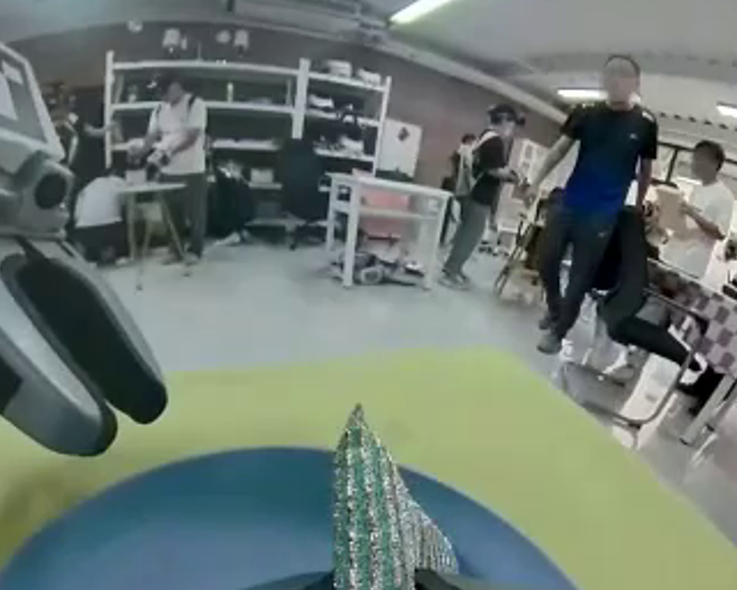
lens-to-spot at [146, 319] distance - 1.94 meters
distance camera to the spot at [199, 215] - 2.85 meters
the spot at [107, 429] vs the spot at [480, 300] closest - the spot at [107, 429]
the spot at [342, 268] vs the spot at [452, 273] nearer camera - the spot at [342, 268]
